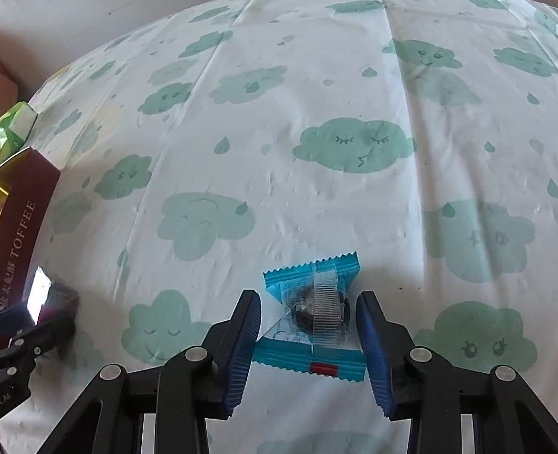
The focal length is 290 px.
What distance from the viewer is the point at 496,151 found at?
0.449 feet

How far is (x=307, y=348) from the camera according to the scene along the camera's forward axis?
9.8cm

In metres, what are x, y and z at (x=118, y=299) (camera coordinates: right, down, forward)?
(-0.104, 0.046, 0.165)

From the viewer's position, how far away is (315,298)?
103 millimetres

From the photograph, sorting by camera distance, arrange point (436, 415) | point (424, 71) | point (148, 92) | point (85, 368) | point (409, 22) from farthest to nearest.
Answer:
point (148, 92)
point (409, 22)
point (424, 71)
point (85, 368)
point (436, 415)

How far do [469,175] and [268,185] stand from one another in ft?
0.38

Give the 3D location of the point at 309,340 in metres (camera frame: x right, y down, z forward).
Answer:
(0.010, 0.041, 0.099)

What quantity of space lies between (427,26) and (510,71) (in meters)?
0.09

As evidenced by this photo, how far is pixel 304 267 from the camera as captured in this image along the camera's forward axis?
0.398ft

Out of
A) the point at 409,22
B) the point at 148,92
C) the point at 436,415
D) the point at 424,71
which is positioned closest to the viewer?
the point at 436,415

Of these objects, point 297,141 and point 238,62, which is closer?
point 297,141

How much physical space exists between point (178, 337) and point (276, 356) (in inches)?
2.67

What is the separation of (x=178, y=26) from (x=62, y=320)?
0.42 metres

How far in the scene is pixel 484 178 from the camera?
0.13 m

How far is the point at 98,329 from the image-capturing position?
0.525 feet

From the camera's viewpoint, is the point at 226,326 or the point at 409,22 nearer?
the point at 226,326

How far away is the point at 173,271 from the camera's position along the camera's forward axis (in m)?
0.16

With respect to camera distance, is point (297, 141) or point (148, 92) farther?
point (148, 92)

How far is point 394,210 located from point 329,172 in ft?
0.14

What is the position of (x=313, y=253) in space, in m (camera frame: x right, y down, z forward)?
(0.017, 0.013, 0.143)

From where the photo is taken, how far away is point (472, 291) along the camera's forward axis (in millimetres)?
112

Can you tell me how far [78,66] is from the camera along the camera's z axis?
1.563ft

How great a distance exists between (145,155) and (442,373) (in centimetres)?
23.9
